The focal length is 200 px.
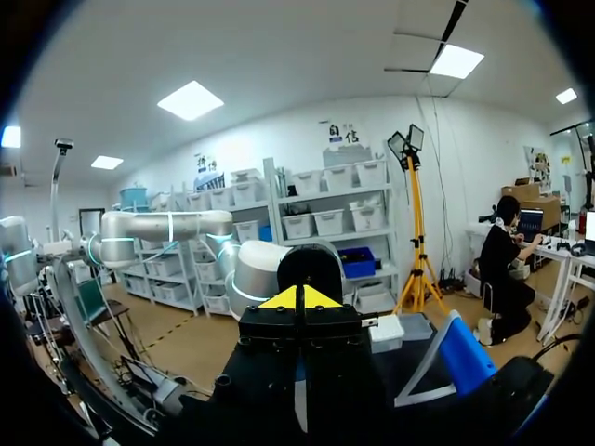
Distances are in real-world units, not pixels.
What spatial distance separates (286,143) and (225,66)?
4.199ft

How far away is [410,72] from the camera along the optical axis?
1522 mm

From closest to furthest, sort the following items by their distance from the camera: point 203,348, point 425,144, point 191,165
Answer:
point 203,348, point 425,144, point 191,165

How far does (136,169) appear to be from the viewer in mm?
3072

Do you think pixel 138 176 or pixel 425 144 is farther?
pixel 138 176

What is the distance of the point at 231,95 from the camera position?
1.84m

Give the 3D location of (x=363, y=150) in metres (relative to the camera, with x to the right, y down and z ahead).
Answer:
(0.751, -0.805, 2.220)

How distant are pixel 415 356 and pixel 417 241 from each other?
51.83 inches

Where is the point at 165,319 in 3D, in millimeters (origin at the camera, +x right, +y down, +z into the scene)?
(-1910, 1443, 1996)

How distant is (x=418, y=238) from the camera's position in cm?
158.9

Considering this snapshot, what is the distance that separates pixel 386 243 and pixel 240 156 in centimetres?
222.6

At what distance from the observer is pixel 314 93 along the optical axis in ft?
6.82

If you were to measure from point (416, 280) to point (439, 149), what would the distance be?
5.642ft

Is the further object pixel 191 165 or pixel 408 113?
pixel 191 165

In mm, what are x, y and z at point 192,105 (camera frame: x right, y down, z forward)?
(-1250, -1285, 1741)

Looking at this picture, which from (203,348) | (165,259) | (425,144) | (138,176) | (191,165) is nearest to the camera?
(203,348)

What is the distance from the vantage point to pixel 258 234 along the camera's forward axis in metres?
2.03

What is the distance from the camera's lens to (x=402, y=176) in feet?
6.92

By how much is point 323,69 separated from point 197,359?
3.12 meters

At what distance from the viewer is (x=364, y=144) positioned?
221.5cm

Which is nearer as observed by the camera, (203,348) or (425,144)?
(203,348)

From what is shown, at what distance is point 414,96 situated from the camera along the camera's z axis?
2028 mm

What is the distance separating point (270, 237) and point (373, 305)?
1296mm
